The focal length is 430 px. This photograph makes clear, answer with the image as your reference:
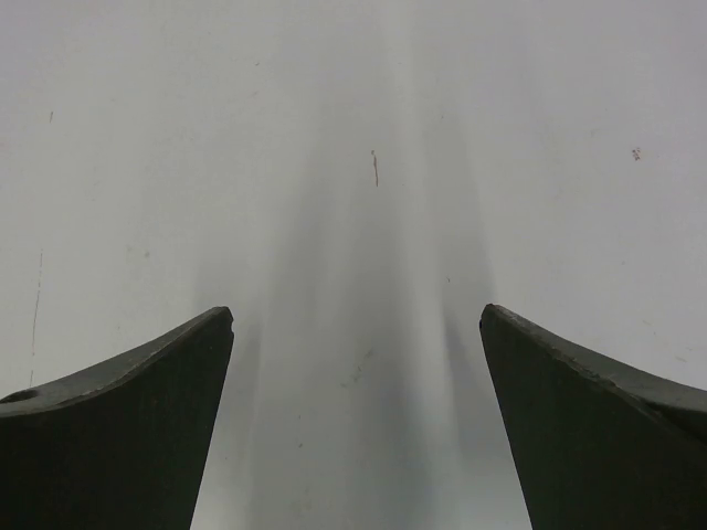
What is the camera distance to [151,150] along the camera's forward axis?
0.903ft

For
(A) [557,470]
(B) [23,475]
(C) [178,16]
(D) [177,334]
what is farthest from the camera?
(C) [178,16]

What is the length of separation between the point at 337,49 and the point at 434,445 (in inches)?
9.92

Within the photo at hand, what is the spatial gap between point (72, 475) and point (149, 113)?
0.28m

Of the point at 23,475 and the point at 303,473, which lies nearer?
the point at 23,475

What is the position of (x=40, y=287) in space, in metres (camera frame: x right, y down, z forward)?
(-0.182, 0.011, 0.244)

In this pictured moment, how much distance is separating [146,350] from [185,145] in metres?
0.20

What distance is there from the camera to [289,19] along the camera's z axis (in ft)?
1.01

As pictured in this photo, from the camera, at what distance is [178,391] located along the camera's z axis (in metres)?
0.11

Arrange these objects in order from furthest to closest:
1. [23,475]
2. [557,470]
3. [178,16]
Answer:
[178,16] > [557,470] > [23,475]

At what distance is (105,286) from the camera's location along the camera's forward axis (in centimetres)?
23.8

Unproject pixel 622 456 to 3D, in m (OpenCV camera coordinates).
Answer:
(0.044, 0.031, 0.070)

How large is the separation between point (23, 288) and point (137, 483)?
21.8 cm

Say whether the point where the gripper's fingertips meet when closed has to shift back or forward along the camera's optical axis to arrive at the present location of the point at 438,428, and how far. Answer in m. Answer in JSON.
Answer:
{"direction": "forward", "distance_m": 0.036}

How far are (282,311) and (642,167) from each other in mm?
201

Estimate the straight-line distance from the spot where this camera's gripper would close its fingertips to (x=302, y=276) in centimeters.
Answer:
8.1

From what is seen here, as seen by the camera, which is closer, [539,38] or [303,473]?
[303,473]

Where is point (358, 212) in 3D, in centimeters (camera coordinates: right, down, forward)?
(0.0, -3.0, 23.5)

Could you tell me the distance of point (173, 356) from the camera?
0.344 feet

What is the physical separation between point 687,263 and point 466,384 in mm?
119

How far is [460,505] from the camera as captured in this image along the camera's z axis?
0.566 ft

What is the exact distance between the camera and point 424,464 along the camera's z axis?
0.592 feet

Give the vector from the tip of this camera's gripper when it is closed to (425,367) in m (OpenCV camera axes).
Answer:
(0.032, 0.028, 0.047)

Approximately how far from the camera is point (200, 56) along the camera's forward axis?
306 millimetres

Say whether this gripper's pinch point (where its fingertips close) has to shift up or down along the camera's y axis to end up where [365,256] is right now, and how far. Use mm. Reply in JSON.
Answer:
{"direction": "up", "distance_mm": 23}

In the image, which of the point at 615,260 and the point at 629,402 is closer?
the point at 629,402

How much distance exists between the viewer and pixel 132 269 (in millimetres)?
240
